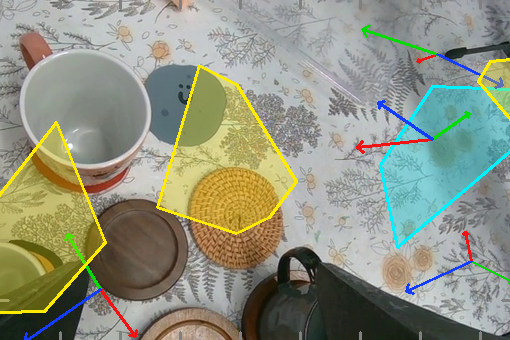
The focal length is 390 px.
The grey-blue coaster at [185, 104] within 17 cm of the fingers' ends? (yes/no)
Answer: no
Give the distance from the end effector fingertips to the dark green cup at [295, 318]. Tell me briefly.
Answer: 18.0 cm from the fingertips.
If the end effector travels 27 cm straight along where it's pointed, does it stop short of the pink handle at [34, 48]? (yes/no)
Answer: no
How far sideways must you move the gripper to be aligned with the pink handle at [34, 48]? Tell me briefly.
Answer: From here, 11.5 cm left.
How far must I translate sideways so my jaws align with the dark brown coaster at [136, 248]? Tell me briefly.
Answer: For the dark brown coaster at [136, 248]: 5.9 cm left.
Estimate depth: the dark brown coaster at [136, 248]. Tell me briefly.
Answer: About 34.6 cm from the camera.
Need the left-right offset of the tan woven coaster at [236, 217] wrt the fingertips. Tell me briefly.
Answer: Roughly 3.2 cm right for the tan woven coaster at [236, 217].
